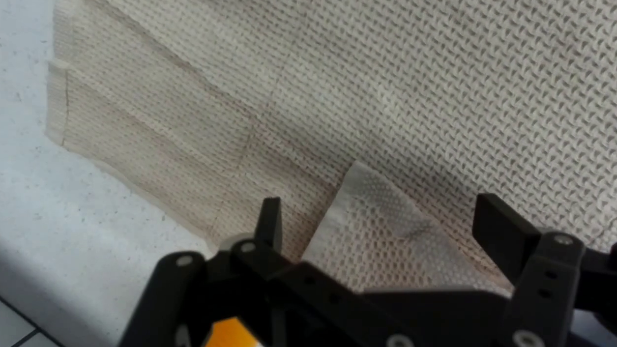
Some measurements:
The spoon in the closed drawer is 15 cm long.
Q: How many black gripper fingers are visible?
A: Two
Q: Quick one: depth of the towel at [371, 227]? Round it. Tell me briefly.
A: Roughly 20 cm from the viewpoint.
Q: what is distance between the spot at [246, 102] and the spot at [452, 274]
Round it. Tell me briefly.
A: The distance is about 15 cm.
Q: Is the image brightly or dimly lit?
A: It is rather dimly lit, with soft shadows.
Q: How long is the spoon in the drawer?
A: The spoon is 15 cm long.
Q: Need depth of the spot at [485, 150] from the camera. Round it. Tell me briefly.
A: Roughly 18 cm from the viewpoint.
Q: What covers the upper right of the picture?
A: A beige textured cloth
